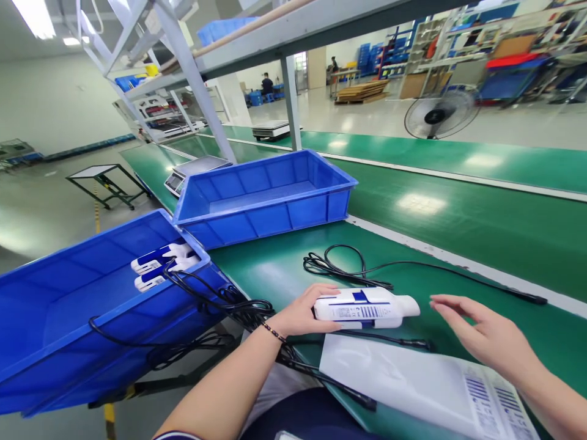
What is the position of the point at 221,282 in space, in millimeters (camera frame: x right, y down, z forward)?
(-198, 227, 498)

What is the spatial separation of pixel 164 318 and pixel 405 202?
0.818 m

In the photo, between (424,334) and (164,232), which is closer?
(424,334)

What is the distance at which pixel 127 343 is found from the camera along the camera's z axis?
1.183 ft

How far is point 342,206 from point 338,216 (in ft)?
0.151

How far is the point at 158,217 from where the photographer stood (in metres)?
0.574

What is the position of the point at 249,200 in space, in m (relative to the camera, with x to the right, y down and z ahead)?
(-0.189, -0.108, 0.799)

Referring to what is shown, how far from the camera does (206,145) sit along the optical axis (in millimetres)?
2145

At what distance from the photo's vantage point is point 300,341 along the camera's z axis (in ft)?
1.173

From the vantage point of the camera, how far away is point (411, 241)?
537mm

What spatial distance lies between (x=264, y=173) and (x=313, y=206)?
1.073 feet

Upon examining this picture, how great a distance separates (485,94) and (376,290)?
3.718 m

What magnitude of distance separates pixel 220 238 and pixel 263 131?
4.085ft

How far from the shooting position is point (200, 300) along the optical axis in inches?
14.43

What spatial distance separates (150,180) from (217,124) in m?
0.704

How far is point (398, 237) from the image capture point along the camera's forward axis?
1.800 feet

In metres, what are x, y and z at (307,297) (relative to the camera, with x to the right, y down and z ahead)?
(0.024, 0.188, 0.353)

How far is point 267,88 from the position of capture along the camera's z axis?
19.806ft

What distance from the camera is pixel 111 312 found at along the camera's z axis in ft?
0.968
